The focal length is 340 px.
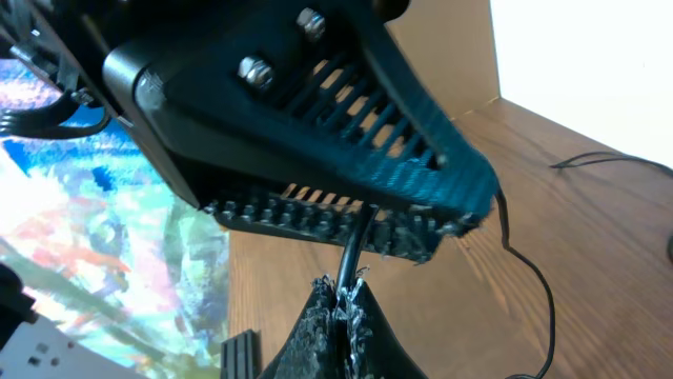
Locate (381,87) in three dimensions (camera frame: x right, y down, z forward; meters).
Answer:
(0.012, -0.025, 0.085)

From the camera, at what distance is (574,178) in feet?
1.98

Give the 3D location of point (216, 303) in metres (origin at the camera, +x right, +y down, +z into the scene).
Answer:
(-0.362, 0.358, 1.051)

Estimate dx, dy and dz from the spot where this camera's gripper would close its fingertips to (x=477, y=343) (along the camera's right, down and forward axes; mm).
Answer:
(197, 177, 366)

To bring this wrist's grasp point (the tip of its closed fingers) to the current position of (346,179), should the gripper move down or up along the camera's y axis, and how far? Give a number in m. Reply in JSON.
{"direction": "up", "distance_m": 0.037}

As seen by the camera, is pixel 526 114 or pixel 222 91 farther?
pixel 526 114

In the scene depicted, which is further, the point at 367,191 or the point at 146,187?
the point at 146,187

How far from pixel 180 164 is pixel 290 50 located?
42mm

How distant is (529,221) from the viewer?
1.883 ft

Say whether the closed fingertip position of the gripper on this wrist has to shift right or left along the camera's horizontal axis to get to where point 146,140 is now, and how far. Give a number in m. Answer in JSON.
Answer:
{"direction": "left", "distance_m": 0.045}

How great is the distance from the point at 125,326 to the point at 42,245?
0.35 m

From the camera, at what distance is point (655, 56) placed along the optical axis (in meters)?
0.49

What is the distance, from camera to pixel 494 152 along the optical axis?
73.8 centimetres

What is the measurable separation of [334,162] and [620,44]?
673 mm

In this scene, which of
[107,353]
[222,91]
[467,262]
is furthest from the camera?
[107,353]

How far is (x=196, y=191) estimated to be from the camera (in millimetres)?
102

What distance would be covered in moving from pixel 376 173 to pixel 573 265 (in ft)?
1.80

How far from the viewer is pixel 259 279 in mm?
722

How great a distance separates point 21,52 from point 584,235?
64.4 cm

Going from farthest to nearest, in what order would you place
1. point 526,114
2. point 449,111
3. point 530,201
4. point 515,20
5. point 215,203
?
point 449,111 > point 526,114 > point 515,20 > point 530,201 > point 215,203

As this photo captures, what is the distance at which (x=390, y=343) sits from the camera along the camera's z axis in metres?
0.06

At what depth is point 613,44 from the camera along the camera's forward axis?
537 mm

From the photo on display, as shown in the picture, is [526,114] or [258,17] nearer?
[258,17]

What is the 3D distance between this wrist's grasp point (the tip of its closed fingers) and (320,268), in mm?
597

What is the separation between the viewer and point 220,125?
67mm

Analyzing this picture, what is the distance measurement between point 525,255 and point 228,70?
22.70 inches

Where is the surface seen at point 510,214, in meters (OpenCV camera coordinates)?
(0.313, 0.047, 0.600)
